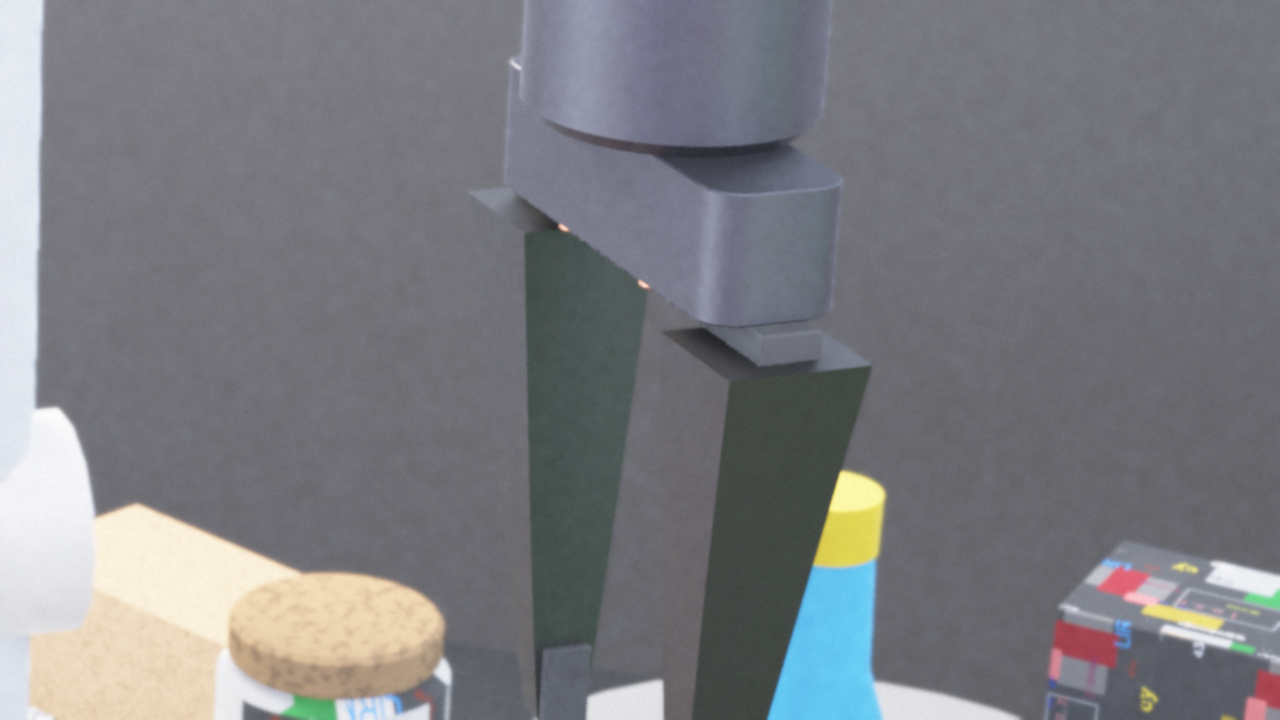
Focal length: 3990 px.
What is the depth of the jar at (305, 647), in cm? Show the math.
Physical size ≈ 7.0 cm
Edges: (227, 647), (442, 647)
Size in pixels = 442 - 227 = 215 px
Distance = focal length × physical size / size in pixels = 3990 × 7.0 / 215 = 129.9 cm
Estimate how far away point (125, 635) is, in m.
1.436
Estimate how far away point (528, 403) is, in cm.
78.7
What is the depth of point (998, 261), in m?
1.726
